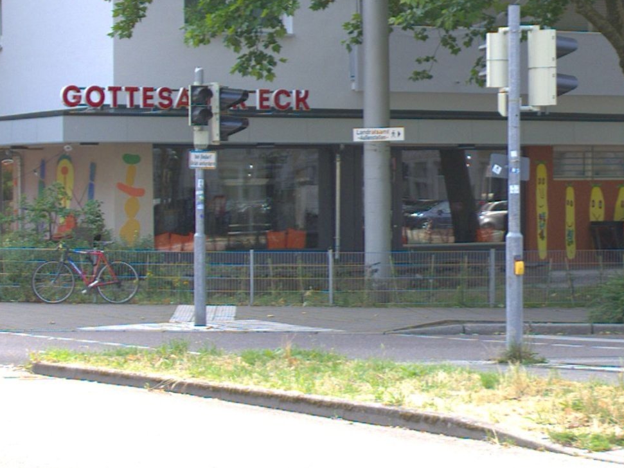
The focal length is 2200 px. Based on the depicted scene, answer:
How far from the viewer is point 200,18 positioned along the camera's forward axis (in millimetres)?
44547

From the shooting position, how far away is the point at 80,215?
46.3 m

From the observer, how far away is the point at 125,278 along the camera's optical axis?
34.8m

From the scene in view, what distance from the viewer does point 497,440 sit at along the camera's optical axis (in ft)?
47.9

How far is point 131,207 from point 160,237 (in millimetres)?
828

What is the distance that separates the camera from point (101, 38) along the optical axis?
45.2 meters

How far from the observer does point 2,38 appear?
50.3m

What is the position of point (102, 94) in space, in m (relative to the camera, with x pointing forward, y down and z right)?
(41.48, -2.61, -3.94)

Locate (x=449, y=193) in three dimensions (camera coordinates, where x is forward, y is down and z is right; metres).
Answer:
(52.50, -0.95, 3.28)

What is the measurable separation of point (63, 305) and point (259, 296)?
10.4 feet

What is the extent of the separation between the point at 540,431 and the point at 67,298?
2062cm

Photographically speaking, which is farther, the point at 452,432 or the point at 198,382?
the point at 198,382

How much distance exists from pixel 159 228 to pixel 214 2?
314 inches

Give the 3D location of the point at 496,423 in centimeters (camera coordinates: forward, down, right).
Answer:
(1497, 128, 125)

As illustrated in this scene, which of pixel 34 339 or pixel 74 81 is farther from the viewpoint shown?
pixel 74 81

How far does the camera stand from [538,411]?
15697 millimetres

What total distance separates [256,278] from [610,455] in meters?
25.1

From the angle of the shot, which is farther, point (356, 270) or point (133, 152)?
point (133, 152)

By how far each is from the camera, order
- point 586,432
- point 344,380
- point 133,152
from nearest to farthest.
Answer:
1. point 586,432
2. point 344,380
3. point 133,152

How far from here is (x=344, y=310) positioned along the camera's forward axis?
3225 centimetres

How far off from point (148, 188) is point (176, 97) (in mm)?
1919

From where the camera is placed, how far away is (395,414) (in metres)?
15.8

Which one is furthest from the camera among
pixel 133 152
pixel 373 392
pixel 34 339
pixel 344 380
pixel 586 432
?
pixel 133 152
